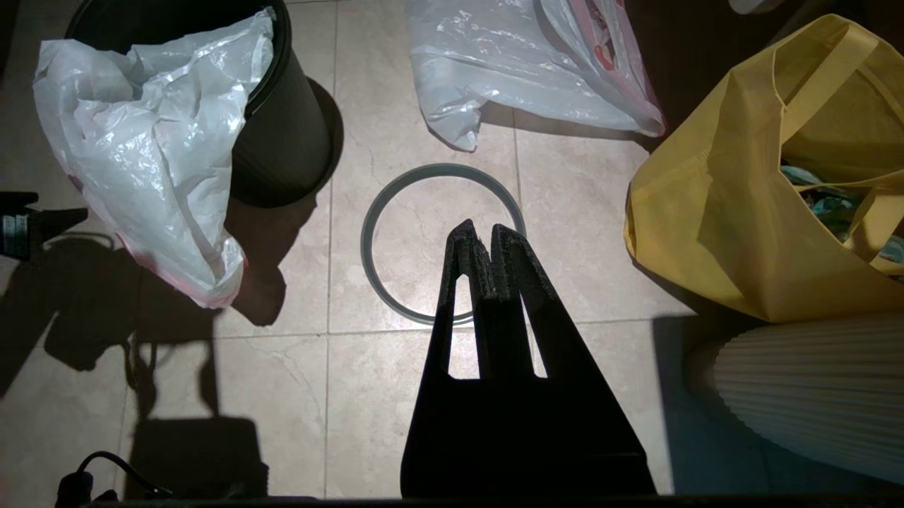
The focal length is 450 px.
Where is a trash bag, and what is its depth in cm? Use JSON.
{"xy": [541, 57], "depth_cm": 69.2}
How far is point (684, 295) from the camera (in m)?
0.66
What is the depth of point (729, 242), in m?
0.53
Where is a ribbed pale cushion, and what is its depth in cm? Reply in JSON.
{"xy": [808, 376], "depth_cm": 39.9}
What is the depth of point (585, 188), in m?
0.70
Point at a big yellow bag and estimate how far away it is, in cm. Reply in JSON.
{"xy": [726, 233], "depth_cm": 52.7}
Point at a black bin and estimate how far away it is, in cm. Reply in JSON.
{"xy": [284, 149], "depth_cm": 57.9}
